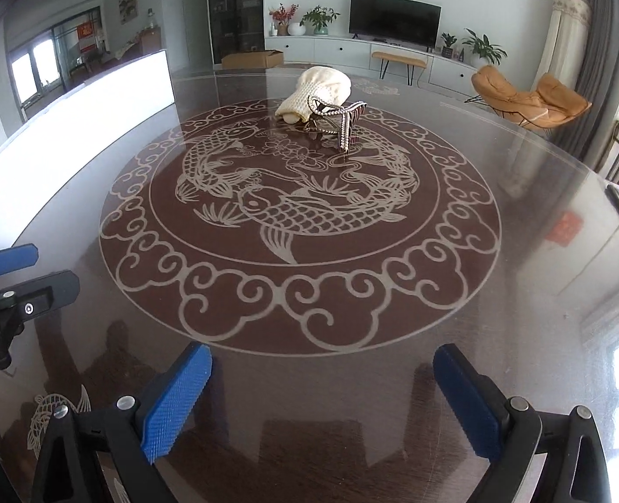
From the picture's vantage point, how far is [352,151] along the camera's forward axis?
233mm

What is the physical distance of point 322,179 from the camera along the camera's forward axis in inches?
7.95

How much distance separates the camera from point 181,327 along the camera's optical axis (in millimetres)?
125

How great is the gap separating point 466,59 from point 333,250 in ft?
9.426

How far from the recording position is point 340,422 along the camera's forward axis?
96mm

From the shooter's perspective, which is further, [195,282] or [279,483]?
[195,282]

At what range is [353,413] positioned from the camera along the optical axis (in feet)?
0.325

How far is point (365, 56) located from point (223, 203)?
2766 millimetres

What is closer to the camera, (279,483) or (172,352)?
(279,483)

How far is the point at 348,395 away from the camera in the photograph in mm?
105

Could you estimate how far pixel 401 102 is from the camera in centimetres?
34.2

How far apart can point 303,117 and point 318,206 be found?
0.440 feet

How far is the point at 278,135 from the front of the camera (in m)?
0.253

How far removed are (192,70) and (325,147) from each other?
4.071 meters

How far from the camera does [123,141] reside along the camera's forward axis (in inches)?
11.29

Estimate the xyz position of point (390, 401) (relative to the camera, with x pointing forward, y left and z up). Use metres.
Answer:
(0.102, -0.035, -0.065)

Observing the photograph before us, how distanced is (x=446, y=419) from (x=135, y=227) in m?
0.230

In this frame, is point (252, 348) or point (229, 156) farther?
point (229, 156)

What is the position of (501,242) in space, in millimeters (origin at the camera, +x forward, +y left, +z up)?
(163, -141, 9)

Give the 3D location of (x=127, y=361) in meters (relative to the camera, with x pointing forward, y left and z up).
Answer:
(0.110, 0.097, -0.056)

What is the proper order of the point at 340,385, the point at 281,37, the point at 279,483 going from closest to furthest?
the point at 279,483 < the point at 340,385 < the point at 281,37

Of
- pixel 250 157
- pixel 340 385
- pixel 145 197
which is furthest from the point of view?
pixel 250 157

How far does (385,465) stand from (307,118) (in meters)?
0.290
